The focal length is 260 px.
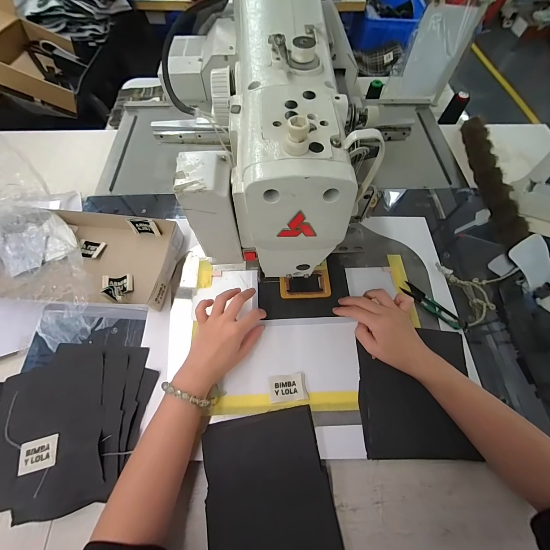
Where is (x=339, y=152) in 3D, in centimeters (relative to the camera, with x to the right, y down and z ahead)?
(5.4, -10.1, 21.2)

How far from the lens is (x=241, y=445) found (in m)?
0.336

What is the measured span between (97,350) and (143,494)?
8.26 inches

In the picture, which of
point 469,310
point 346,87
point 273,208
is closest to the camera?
point 273,208

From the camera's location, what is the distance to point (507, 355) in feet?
1.303

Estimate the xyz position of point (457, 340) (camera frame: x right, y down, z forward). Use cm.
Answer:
(28.6, 10.3, 40.0)

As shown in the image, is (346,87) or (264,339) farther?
(346,87)

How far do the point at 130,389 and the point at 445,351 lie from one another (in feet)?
1.547

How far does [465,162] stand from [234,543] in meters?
0.823

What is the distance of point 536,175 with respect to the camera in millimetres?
504

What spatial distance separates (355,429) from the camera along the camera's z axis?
0.346m

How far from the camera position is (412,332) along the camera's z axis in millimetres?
370

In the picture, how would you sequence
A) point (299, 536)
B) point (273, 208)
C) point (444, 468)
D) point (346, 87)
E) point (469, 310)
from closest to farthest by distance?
point (273, 208) → point (299, 536) → point (444, 468) → point (469, 310) → point (346, 87)

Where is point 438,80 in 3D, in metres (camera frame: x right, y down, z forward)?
(0.505, -0.603, 0.790)

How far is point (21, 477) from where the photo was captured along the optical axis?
31.4 centimetres

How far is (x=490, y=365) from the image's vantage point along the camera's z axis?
387mm

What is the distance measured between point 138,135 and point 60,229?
0.331 metres

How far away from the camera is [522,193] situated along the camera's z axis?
1.729 ft

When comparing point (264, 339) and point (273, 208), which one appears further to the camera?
point (264, 339)

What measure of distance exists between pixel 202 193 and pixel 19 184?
1.507 ft

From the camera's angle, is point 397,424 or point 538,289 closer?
point 397,424

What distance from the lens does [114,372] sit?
0.372m

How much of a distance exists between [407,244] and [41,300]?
0.605 meters
